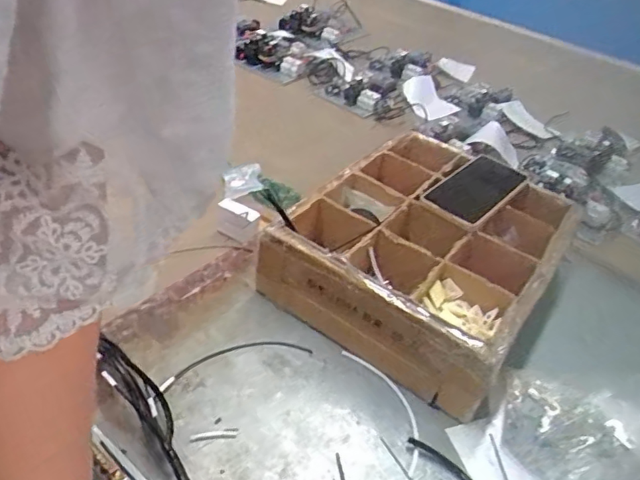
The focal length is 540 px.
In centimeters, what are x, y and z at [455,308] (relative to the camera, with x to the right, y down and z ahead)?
(14.6, 7.4, 57.9)

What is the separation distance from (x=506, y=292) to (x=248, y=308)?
0.29 meters

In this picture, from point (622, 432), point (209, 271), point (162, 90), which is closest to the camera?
point (162, 90)

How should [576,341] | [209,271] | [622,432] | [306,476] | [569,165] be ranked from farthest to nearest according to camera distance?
[569,165] > [576,341] > [209,271] > [622,432] > [306,476]

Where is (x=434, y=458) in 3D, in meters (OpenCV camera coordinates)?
(0.110, 0.209, 0.516)

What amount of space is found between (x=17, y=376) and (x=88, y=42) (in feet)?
0.50

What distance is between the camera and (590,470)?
48.3 centimetres

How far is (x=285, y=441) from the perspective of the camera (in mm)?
511

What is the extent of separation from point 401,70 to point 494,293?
2239 millimetres

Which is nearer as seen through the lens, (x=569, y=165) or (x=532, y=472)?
(x=532, y=472)

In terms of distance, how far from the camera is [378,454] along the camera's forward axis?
513 mm

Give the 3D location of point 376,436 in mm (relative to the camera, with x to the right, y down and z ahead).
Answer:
(55, 192, 527)

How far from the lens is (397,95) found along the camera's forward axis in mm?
2571

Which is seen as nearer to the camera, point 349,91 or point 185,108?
point 185,108

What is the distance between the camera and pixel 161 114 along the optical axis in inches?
8.76

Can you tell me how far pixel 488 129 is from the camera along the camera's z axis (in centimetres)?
219.9

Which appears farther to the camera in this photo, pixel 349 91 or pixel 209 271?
pixel 349 91

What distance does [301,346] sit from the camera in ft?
1.97

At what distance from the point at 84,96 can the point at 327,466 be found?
402mm

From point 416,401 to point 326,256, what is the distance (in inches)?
7.11

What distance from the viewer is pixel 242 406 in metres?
0.53

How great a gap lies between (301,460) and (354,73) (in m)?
2.23

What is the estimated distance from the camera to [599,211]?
215.1 cm
